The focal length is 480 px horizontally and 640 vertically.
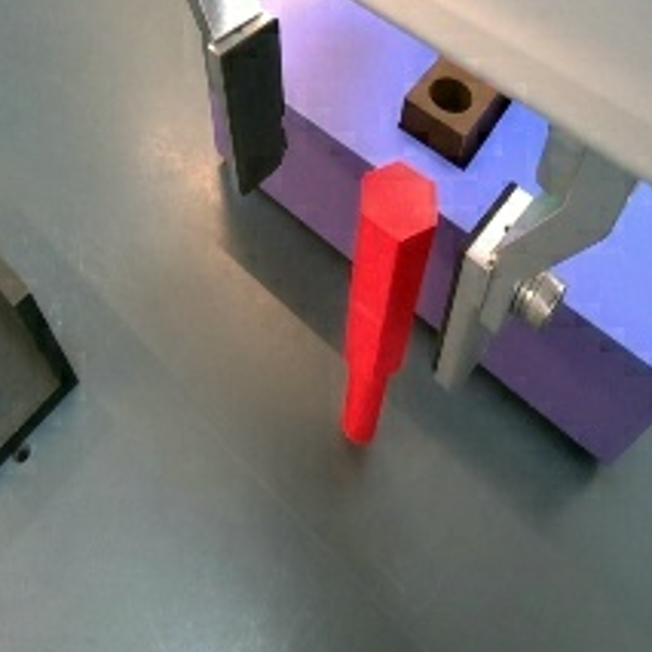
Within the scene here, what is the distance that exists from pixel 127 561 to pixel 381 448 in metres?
0.11

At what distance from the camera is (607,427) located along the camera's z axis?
0.19 m

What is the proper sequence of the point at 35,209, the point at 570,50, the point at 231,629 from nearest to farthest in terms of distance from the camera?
the point at 570,50, the point at 231,629, the point at 35,209

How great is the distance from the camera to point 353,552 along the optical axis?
0.18 metres

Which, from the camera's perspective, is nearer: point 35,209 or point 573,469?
point 573,469

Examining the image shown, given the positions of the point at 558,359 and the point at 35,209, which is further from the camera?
the point at 35,209

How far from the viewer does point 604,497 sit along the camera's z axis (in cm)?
20.0

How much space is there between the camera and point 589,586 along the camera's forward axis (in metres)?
0.18

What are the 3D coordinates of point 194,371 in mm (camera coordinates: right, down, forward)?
(-60, 16, 215)

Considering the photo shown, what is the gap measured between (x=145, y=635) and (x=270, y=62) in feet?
0.51

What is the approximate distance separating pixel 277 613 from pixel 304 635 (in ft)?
0.04

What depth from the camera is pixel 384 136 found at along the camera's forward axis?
0.687 feet

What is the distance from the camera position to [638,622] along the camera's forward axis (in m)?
0.18

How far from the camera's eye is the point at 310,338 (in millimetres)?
226

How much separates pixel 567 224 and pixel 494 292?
0.072ft

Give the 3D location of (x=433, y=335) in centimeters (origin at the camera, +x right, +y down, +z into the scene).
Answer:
(5.2, 0.3, 23.1)

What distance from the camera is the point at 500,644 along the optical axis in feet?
0.56

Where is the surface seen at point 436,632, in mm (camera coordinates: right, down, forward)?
(41, 85, 173)

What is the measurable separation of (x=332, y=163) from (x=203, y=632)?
153 mm

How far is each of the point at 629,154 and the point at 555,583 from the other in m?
0.16

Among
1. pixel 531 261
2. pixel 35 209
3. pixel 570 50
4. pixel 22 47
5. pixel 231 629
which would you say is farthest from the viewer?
pixel 22 47

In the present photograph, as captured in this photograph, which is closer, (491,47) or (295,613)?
(491,47)

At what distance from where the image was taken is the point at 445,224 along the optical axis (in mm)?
192
